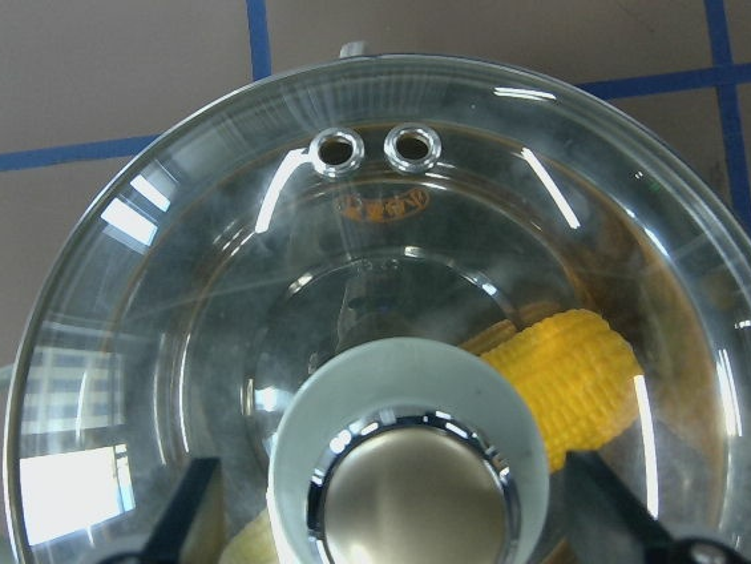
Please find the distance between the ball knob at pixel <415, 503> and the gripper's fingertips.
Roughly 3.7 cm.
